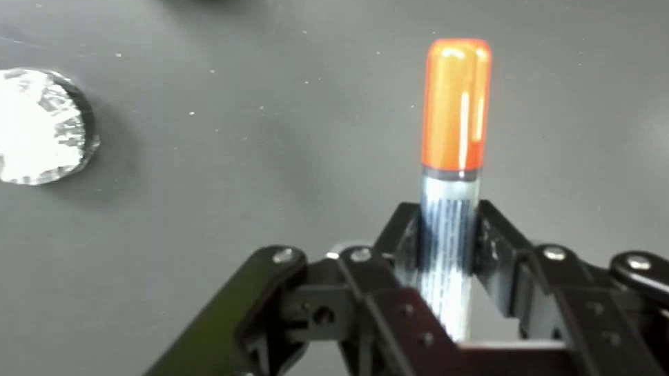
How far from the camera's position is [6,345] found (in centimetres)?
37.0

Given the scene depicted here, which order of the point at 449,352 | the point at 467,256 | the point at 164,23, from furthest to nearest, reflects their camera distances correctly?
the point at 164,23 → the point at 467,256 → the point at 449,352

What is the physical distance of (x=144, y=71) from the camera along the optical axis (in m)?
0.326

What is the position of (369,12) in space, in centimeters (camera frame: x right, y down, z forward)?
(2.2, -11.3, 32.2)

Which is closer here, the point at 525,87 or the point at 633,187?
the point at 525,87

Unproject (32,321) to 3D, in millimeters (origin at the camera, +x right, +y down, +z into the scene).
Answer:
(-211, 94, 366)

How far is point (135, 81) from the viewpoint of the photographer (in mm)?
327

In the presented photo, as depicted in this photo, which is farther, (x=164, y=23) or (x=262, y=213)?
(x=262, y=213)

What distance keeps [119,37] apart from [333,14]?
13.5 centimetres

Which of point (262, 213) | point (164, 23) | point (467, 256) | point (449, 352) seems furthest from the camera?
point (262, 213)

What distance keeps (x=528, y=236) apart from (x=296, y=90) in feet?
0.649

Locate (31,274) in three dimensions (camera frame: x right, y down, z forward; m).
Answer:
(-0.207, 0.059, 0.357)

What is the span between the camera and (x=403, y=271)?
0.121 meters

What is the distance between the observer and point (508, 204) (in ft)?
1.181

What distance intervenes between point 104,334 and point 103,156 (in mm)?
131

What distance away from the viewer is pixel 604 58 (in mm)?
336

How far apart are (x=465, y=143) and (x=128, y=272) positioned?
291mm

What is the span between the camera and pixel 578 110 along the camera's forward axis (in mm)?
344

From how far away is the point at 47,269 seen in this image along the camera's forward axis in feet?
1.171

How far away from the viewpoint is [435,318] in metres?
0.095

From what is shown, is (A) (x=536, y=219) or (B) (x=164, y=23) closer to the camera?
(B) (x=164, y=23)

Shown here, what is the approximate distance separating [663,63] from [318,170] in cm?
24.8

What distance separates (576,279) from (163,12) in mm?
290
